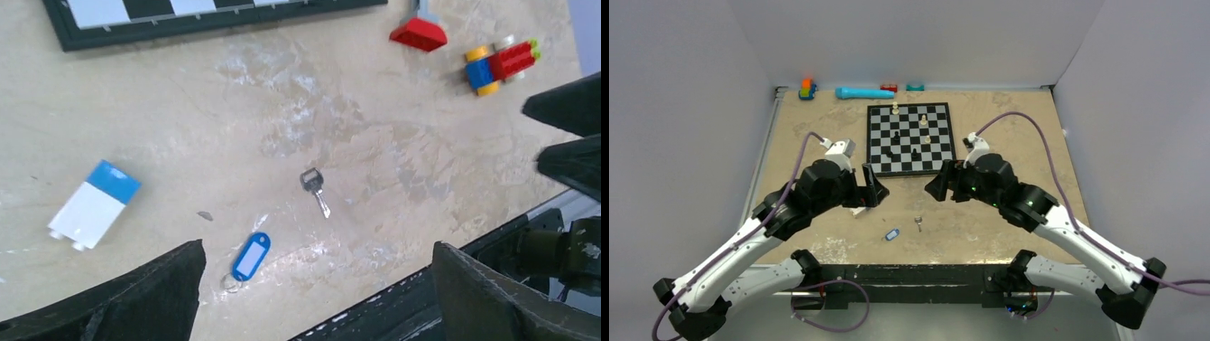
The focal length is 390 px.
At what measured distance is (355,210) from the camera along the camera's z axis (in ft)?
1.375

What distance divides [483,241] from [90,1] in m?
0.495

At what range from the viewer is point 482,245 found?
49.4 cm

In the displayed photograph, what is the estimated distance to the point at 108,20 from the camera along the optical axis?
12.44 inches

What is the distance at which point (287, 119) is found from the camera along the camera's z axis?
0.394 metres

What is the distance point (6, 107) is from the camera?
0.994ft

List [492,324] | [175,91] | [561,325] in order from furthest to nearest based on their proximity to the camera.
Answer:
1. [175,91]
2. [492,324]
3. [561,325]

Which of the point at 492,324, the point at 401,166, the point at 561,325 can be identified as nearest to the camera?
the point at 561,325

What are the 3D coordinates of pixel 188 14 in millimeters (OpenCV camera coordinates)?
(-93, -131, 341)

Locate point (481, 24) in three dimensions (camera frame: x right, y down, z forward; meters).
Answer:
(0.255, -0.206, 0.528)

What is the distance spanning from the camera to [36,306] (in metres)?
0.299

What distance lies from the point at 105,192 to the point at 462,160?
40.6 cm

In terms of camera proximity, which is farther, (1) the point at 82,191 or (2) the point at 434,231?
(2) the point at 434,231

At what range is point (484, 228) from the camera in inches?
19.79

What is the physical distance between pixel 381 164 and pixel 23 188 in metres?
0.325

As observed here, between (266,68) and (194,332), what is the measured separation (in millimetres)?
252

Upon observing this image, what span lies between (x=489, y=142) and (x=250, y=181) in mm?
346

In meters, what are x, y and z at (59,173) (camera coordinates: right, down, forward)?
(-0.182, 0.002, 0.312)

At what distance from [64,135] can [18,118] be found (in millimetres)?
30

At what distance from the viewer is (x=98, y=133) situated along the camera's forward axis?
32.5 centimetres

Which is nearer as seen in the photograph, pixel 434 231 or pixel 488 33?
pixel 434 231

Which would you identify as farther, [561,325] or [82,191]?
[82,191]

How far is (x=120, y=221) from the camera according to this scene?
326 mm
